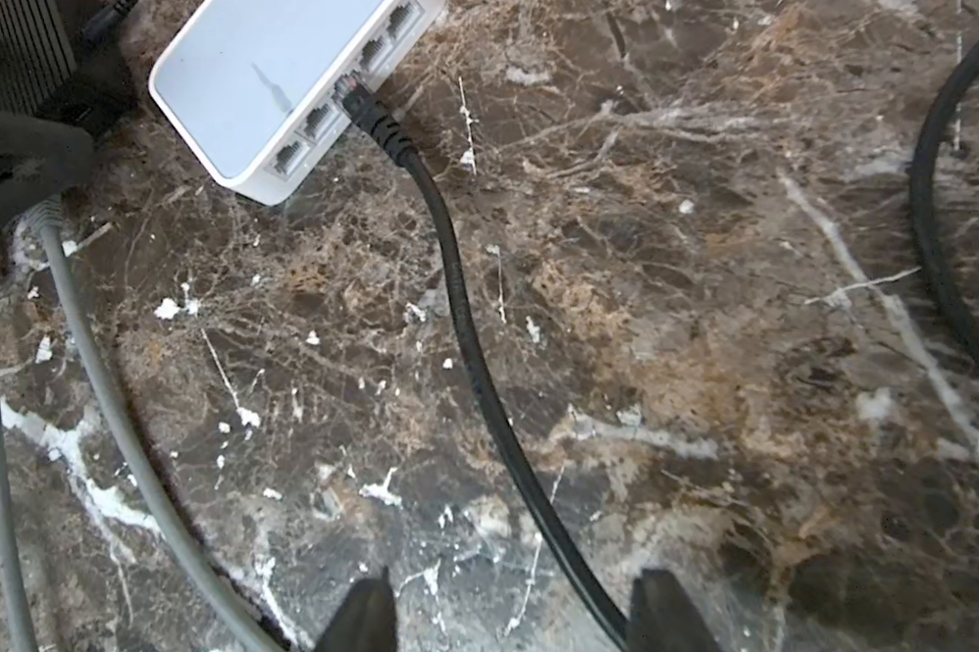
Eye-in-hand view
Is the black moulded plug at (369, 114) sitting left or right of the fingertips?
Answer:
left
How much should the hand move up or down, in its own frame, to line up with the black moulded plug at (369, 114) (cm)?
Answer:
up 2.1
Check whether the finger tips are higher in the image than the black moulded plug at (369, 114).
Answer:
no
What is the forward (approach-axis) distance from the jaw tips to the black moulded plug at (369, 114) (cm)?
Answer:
15.1
